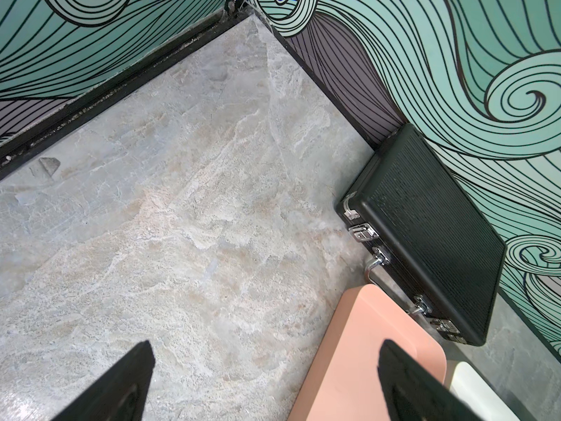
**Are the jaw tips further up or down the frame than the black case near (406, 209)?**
Down

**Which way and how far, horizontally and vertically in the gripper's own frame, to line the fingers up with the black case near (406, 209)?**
Right 0.215 metres / down 0.068 metres

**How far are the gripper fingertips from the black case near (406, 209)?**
Approx. 0.346 metres

